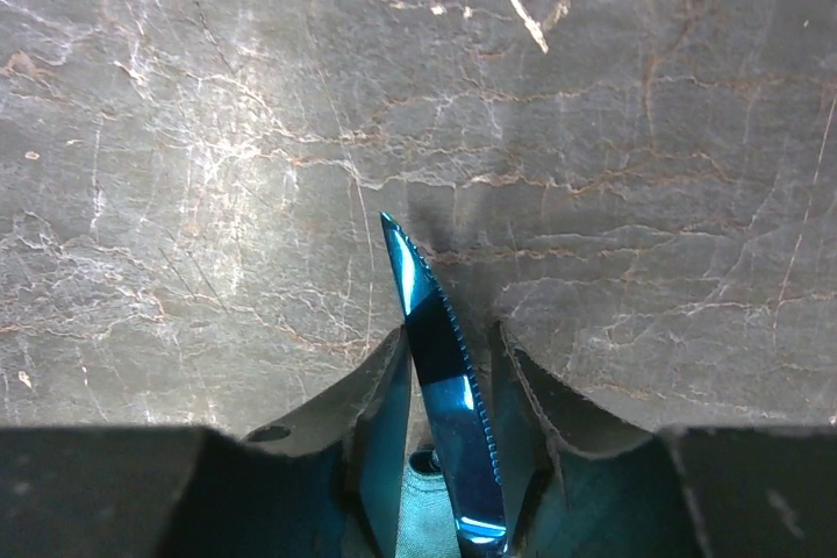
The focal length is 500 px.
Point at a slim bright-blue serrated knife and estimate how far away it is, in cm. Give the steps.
Position in the image: (440, 355)
Edges: (422, 389), (474, 376)
Size in pixels = sqrt((474 - 422)**2 + (389 - 376)**2) = 54 px
Actual size ~ 1.6 cm
Depth = focal length * actual size / size in pixels = 500 * 1.6 / 54 = 14.8 cm
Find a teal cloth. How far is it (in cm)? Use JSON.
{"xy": [427, 523], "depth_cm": 17.1}
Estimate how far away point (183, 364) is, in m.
0.16
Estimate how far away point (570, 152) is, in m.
0.13
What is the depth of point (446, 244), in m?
0.14
